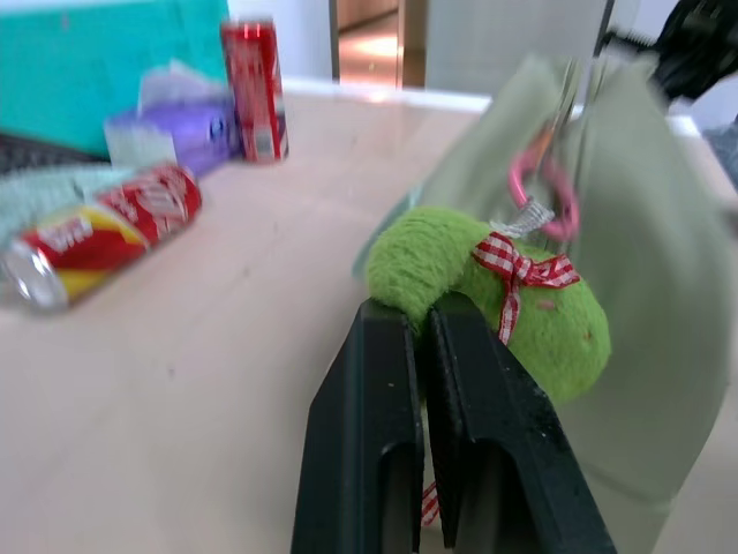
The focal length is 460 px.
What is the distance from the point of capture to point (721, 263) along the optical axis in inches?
4.56

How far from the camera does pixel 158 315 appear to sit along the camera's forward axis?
11.91 inches

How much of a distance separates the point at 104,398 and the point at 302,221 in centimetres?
21.4

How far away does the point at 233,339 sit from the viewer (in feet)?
0.933

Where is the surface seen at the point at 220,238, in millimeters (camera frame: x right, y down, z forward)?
(-124, -34, 381)

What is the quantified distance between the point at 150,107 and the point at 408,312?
452 mm

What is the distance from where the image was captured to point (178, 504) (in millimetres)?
200

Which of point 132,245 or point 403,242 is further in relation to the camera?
point 132,245

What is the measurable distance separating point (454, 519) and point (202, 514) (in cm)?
17.0

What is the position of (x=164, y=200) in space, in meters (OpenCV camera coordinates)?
(-0.159, -0.061, 0.352)

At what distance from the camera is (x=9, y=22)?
393 mm

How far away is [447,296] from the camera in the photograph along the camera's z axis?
0.086 m

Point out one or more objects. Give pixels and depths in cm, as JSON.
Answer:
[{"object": "green plush keychain", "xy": [490, 294], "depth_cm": 9.9}]

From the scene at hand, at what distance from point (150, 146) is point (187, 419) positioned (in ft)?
0.991

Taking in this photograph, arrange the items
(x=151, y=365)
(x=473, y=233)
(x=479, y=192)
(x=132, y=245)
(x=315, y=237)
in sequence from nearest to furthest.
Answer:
(x=473, y=233) < (x=479, y=192) < (x=151, y=365) < (x=132, y=245) < (x=315, y=237)

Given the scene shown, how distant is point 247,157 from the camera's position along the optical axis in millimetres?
493

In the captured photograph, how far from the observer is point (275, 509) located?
198 mm

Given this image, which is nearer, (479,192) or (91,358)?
(479,192)
